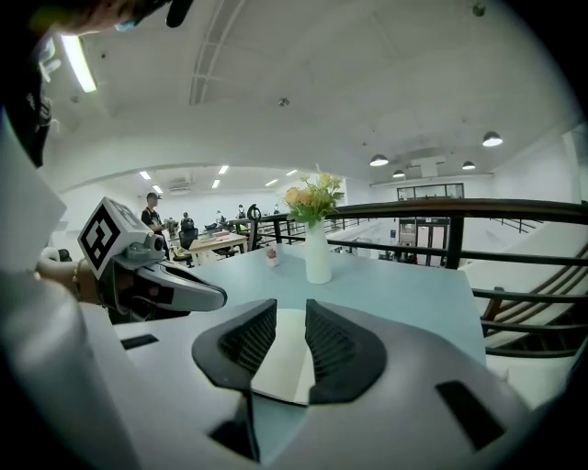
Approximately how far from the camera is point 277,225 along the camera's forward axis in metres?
1.48

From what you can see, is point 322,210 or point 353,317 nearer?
point 353,317

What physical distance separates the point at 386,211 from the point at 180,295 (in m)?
0.79

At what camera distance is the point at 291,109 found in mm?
2677

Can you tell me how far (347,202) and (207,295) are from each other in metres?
5.53

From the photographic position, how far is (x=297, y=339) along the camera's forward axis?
0.832 feet

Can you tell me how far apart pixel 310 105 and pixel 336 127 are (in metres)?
1.07

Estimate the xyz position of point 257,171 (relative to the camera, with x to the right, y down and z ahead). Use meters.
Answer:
(-1.475, -2.426, 5.175)

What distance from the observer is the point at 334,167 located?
409.4cm

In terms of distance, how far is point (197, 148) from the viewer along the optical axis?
1975 millimetres

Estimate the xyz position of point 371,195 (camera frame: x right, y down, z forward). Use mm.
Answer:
(3507, -1687, 5754)

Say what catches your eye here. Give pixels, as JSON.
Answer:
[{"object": "white page", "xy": [288, 367]}]

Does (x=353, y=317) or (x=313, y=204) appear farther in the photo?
(x=313, y=204)

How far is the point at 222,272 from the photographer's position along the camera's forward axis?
685 mm

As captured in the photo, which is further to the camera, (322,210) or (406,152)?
(406,152)

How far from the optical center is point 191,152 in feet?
6.32

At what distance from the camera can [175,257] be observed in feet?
7.69

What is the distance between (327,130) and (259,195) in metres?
3.67
